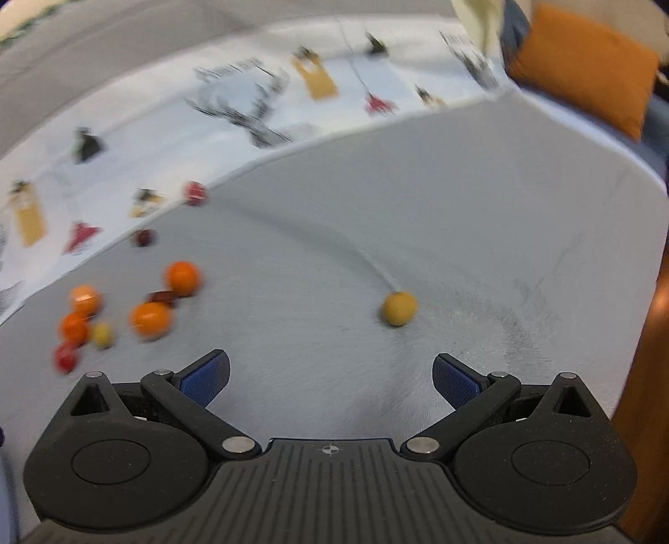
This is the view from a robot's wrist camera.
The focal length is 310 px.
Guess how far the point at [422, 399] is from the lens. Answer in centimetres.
19.7 cm or so.
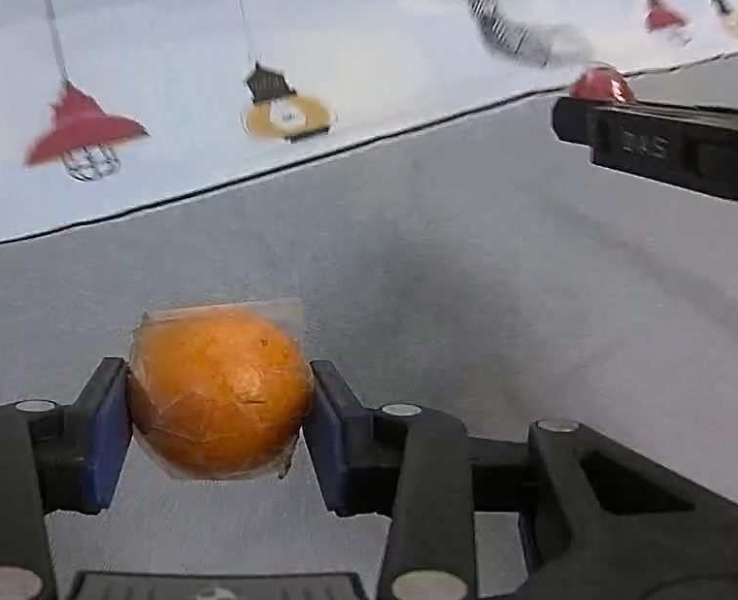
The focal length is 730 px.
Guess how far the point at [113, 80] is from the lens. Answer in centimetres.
43.9 cm or so.
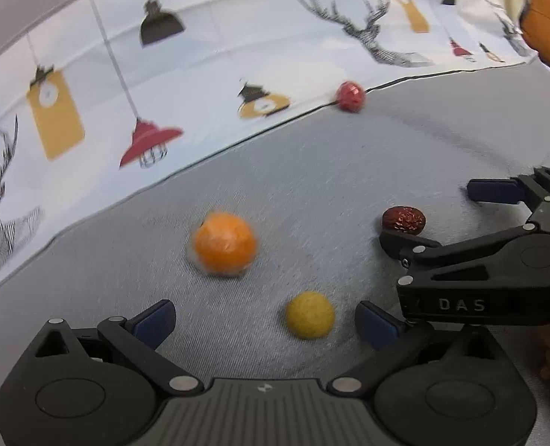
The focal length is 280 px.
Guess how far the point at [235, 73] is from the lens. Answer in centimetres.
31.3 cm or so.
